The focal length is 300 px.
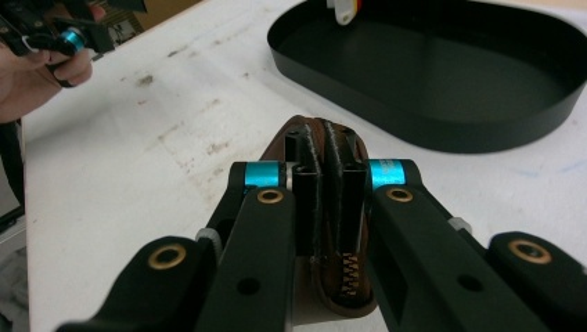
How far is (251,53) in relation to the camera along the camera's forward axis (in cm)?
38.1

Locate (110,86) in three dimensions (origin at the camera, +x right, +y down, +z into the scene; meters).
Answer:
(-0.261, -0.113, 0.426)

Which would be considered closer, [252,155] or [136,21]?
[252,155]

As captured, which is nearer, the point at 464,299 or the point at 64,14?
the point at 464,299

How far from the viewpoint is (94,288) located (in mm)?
210

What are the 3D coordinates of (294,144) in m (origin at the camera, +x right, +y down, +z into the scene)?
(0.000, -0.007, 0.104)

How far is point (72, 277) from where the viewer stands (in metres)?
0.221

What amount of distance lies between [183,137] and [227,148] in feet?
0.195

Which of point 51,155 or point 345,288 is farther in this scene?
point 51,155

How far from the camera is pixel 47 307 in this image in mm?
210

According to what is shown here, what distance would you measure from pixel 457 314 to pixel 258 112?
0.882 feet

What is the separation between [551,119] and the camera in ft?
0.608

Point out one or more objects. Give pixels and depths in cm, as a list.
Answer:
- pouch (345, 293): 10.3 cm

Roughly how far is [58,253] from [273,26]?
306 mm

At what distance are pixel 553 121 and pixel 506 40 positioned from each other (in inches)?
4.65

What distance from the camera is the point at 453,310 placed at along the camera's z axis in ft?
0.145

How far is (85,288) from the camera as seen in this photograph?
21.2cm

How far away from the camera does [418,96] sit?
25.4cm
